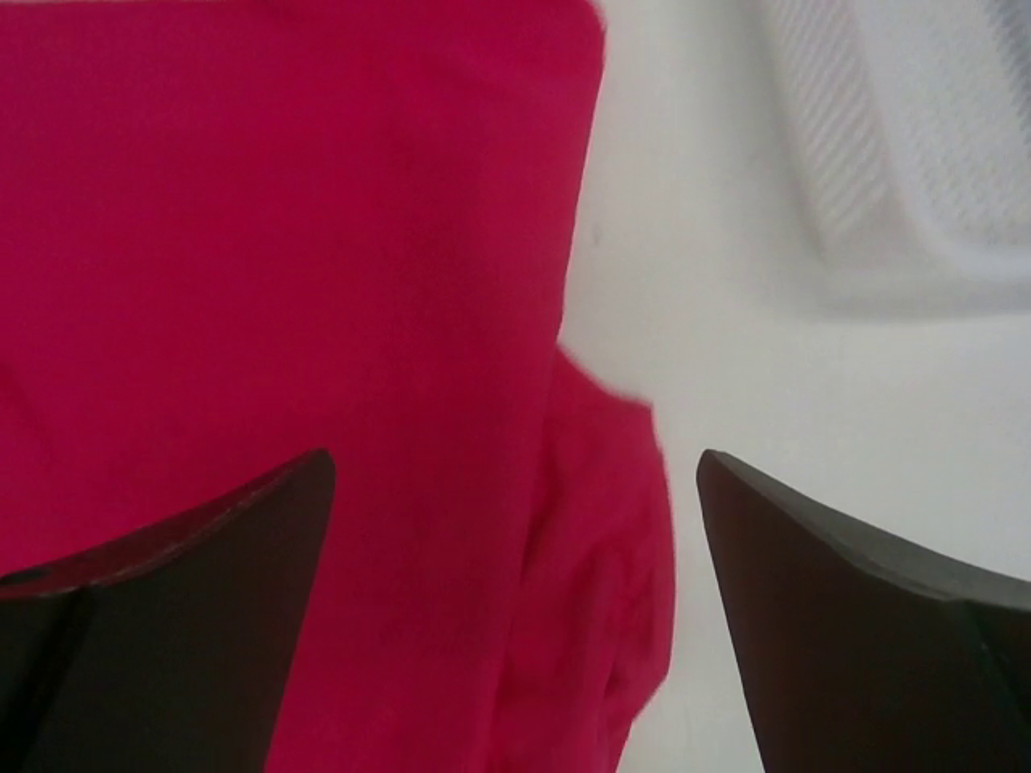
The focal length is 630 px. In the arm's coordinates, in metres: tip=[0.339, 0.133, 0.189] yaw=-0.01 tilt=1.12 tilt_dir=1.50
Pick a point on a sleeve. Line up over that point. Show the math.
Sleeve: at (612, 549)
Spot straight below the gripper: (478, 507)
Gap right in the picture ≈ 0.067 m
Gap up in the picture ≈ -0.020 m
Picture right, in the arm's axes = (cos(yaw), sin(yaw)) = (cos(-0.01), sin(-0.01)) = (1.000, -0.010)
Picture up, in the arm's axes = (-sin(yaw), cos(yaw)) = (0.010, 1.000)
Move = gap right × picture right + gap up × picture up = 0.067 × (1.000, -0.010) + (-0.020) × (0.010, 1.000) = (0.067, -0.021) m
New position = tip + move = (0.339, 0.133) + (0.067, -0.021) = (0.406, 0.112) m
Length of the move = √(0.067² + (-0.021)²) = 0.070 m
Lined up before moving (within 0.02 m)? 0.070 ≥ 0.02, so no
